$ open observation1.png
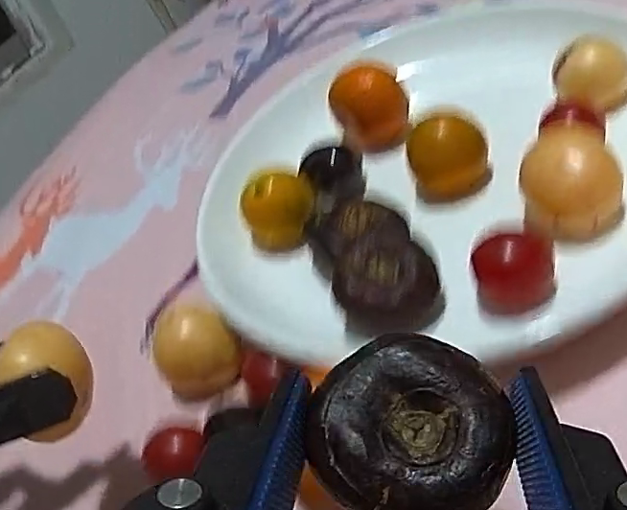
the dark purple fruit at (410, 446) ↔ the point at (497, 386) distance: 2.3 centimetres
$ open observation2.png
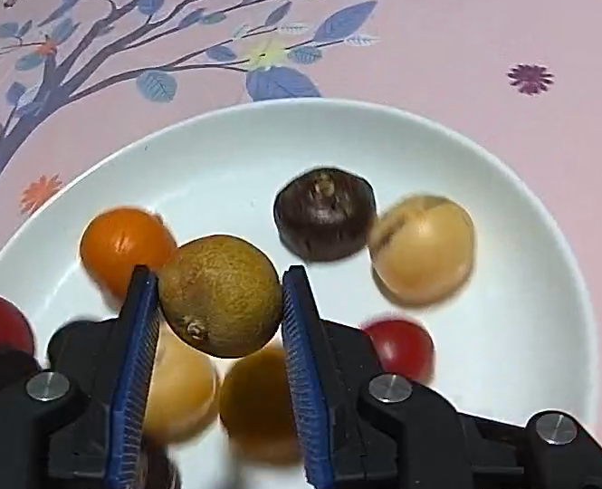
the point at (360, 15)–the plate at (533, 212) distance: 22.2 centimetres
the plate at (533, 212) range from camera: 19.6 centimetres
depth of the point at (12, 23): 51.1 centimetres
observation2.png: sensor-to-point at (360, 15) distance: 35.9 centimetres
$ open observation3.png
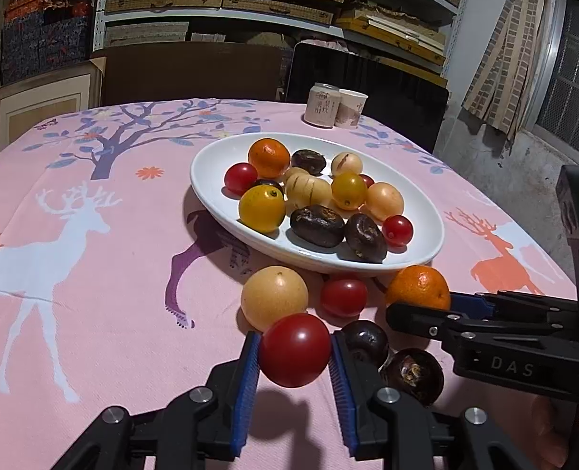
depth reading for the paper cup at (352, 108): 58.7 centimetres
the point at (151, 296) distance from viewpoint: 17.6 centimetres
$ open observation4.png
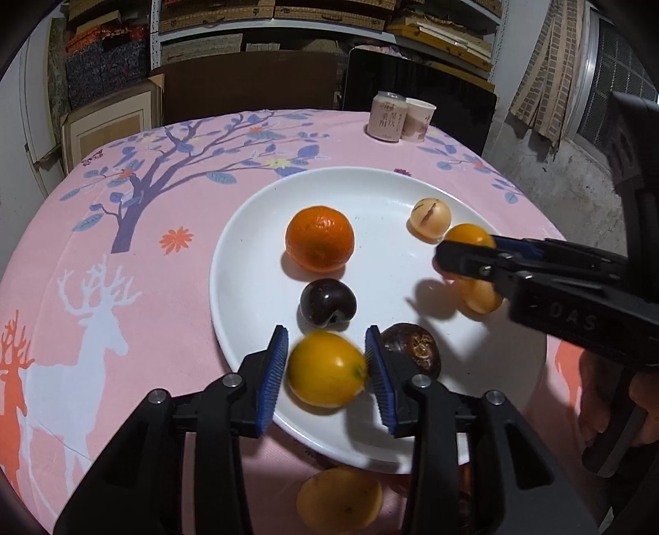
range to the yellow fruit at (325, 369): 9.9 centimetres
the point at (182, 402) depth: 6.7 centimetres
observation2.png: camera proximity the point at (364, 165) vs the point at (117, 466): the point at (117, 466)
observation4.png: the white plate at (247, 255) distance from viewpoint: 16.7 centimetres
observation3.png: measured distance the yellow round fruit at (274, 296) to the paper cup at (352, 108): 54.9 centimetres
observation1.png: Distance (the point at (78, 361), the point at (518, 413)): 14.4 centimetres
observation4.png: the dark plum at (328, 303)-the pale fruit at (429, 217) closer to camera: the dark plum
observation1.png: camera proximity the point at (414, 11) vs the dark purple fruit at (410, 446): the dark purple fruit at (410, 446)
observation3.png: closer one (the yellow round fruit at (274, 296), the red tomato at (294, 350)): the red tomato
